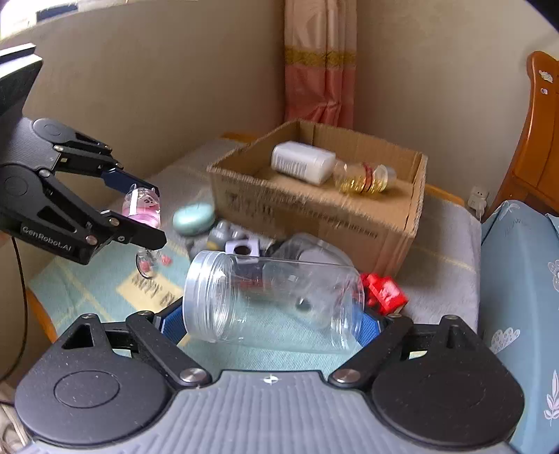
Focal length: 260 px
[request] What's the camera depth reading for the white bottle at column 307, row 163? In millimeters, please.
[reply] 365
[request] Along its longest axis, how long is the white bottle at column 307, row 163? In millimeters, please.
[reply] 95
